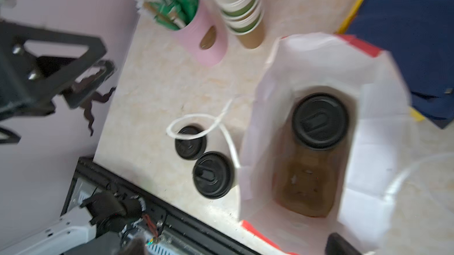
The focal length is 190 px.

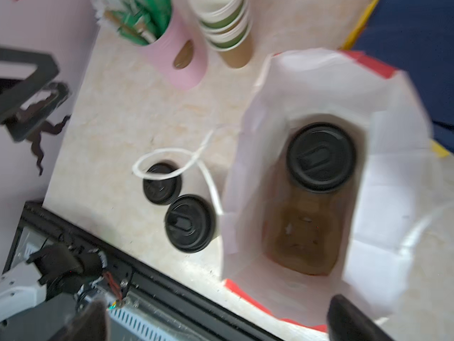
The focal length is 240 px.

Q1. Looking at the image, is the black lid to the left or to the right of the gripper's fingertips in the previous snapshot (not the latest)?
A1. right

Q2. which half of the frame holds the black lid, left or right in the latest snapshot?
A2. right

